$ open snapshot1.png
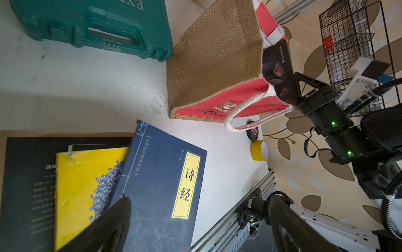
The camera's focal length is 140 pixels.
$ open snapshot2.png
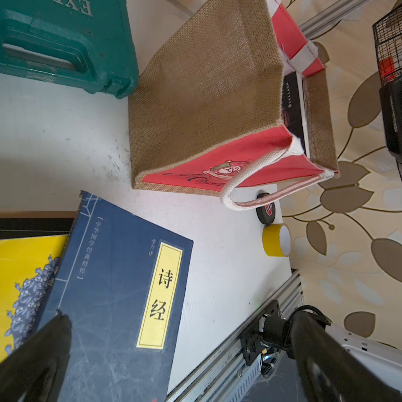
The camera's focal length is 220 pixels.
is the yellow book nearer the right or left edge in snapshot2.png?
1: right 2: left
2
